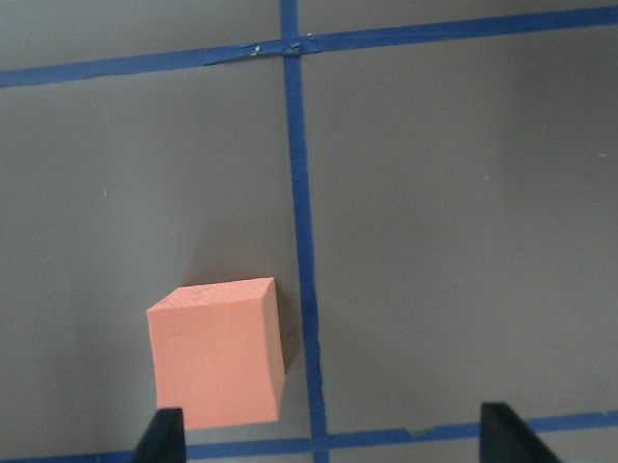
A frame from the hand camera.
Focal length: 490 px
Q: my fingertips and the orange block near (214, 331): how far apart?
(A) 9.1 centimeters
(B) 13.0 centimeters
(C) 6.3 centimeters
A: A
